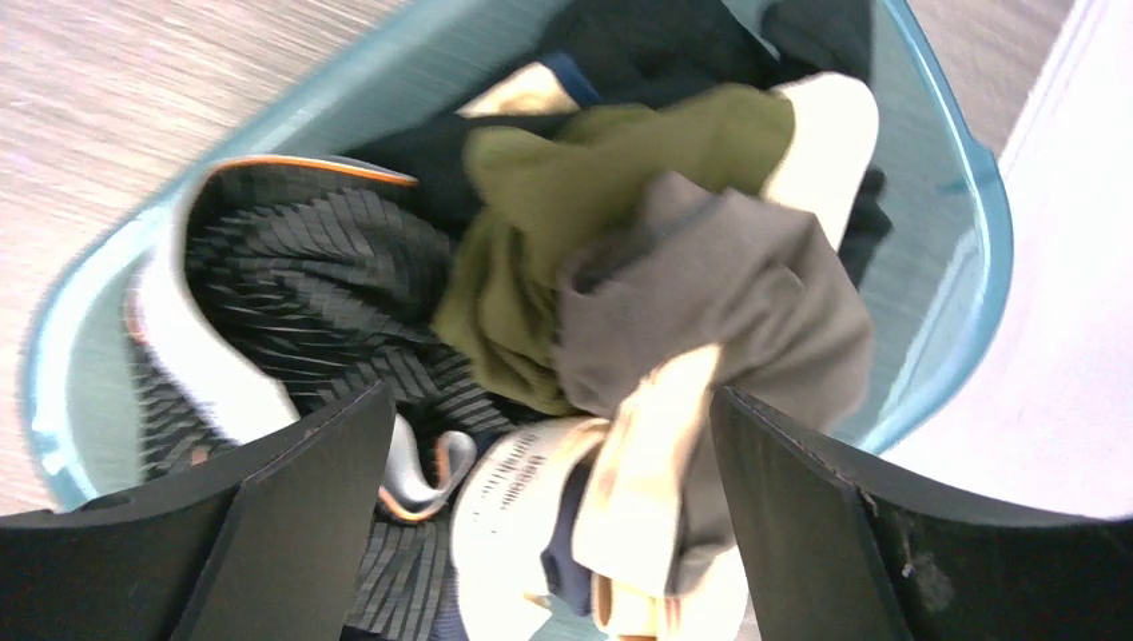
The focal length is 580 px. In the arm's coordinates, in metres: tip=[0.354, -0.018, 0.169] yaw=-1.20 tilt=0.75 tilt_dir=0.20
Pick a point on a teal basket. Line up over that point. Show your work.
Teal basket: at (961, 230)
Spot straight below the gripper: (525, 358)
Error right in the image ≈ 0.189 m
Error up in the image ≈ 0.048 m
Image right, in the arm's axes = (cos(yaw), sin(yaw)) = (cos(-1.20), sin(-1.20)) = (0.362, -0.932)
Image up, in the arm's axes = (-sin(yaw), cos(yaw)) = (0.932, 0.362)
Move = error right × image right + error up × image up = 0.189 × (0.362, -0.932) + 0.048 × (0.932, 0.362) = (0.113, -0.159) m
Goal = tip + move = (0.354, -0.018) + (0.113, -0.159) = (0.467, -0.177) m
Distance to move = √(0.113² + (-0.159)²) = 0.195 m
Already lined up (within 0.02 m)? 0.195 ≥ 0.02, so no
